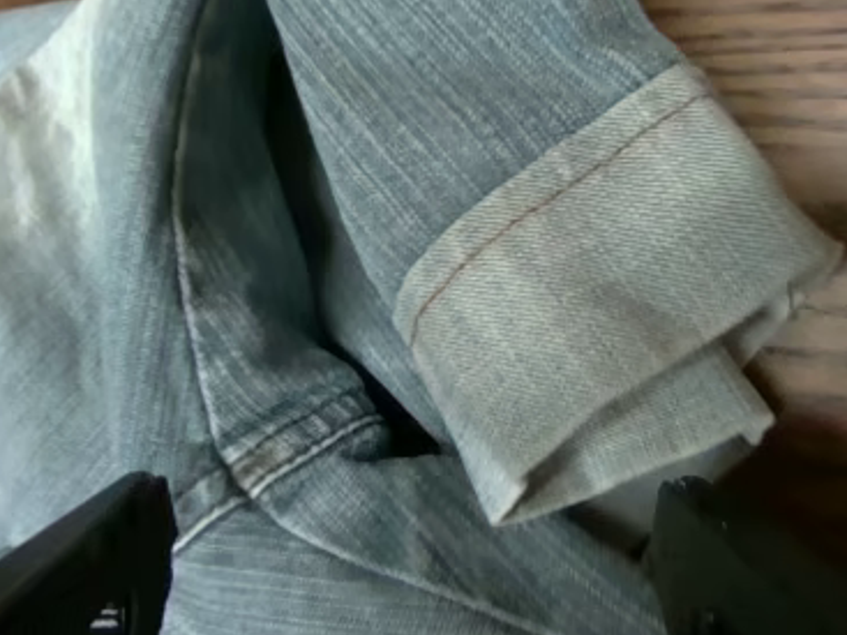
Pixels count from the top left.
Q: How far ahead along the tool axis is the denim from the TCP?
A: about 68mm
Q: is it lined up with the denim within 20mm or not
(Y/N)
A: N
